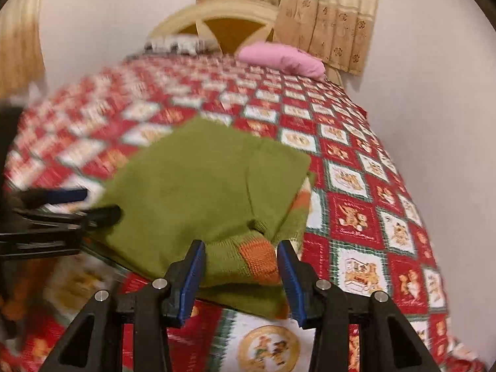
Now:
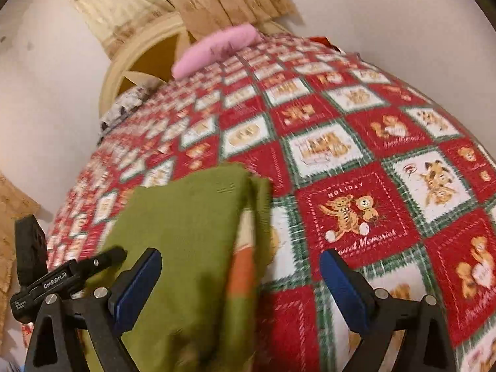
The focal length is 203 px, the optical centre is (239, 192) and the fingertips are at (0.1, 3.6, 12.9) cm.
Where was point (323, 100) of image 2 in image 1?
[355, 155]
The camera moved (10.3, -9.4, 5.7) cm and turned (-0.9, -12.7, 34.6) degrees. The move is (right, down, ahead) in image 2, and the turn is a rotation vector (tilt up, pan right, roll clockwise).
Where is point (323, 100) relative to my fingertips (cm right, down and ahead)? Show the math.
Match in image 1: (355, 155)
Lens distortion: too large to triangulate
Estimated depth ≈ 25.9 cm
Right of the camera ≈ 12.4 cm
Down from the camera ≈ -13.6 cm
Offset = (right, down, depth) - fingertips = (12.4, -13.6, 25.9) - (0.1, 3.6, 12.9) = (12.3, -17.2, 13.0) cm
Between the fingers? no
